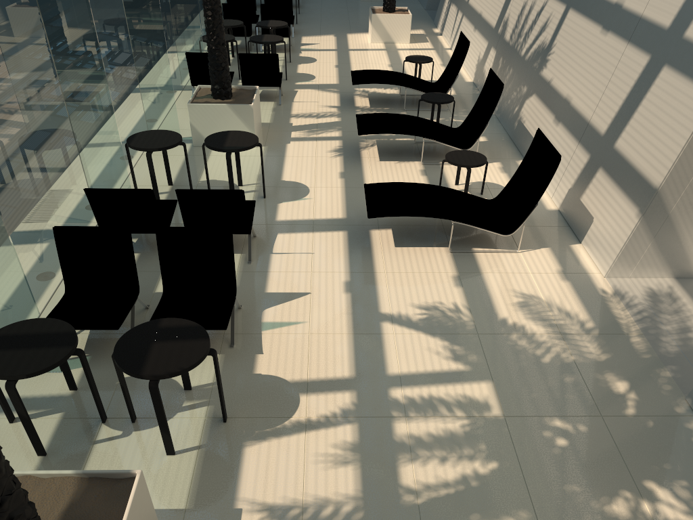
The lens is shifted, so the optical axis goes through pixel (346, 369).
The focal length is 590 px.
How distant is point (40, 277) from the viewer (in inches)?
230

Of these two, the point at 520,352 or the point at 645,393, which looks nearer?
the point at 645,393

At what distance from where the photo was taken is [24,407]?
13.6 feet

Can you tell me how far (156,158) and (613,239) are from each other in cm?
658

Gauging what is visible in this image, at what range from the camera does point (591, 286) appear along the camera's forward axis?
6.45 metres

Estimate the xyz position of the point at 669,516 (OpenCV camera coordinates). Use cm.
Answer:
(228, 104, 417)

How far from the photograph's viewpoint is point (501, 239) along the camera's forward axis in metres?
7.23

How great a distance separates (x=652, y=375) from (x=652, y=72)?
3.44 meters

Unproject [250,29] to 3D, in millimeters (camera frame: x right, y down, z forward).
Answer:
(-2335, -8238, 14286)

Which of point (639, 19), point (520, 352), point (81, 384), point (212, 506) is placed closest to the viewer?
point (212, 506)

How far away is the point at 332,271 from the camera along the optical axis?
21.6ft

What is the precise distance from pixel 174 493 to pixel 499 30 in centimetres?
1111

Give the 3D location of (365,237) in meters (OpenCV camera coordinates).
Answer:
(0.24, -1.61, 7.19)

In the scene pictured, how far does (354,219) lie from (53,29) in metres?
3.77

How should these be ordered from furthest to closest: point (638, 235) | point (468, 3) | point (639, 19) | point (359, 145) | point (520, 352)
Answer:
1. point (468, 3)
2. point (359, 145)
3. point (639, 19)
4. point (638, 235)
5. point (520, 352)

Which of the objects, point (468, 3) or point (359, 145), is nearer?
point (359, 145)

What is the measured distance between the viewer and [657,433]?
15.7 ft

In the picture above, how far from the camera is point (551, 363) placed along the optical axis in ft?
17.9

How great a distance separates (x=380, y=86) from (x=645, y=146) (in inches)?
286

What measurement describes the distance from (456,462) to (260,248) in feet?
12.2

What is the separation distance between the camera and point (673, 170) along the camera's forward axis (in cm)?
581

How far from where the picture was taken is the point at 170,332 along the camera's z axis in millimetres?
4415

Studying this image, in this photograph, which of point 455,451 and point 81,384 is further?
point 81,384
